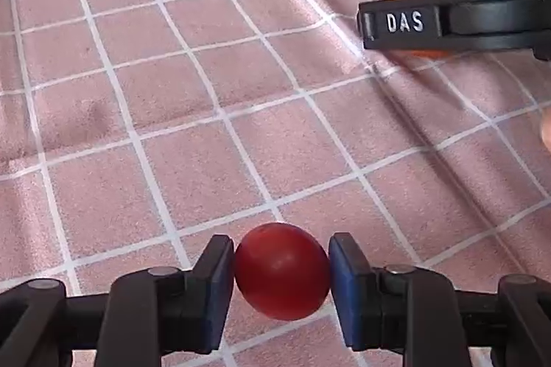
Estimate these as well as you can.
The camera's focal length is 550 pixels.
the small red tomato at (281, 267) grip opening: 26 mm
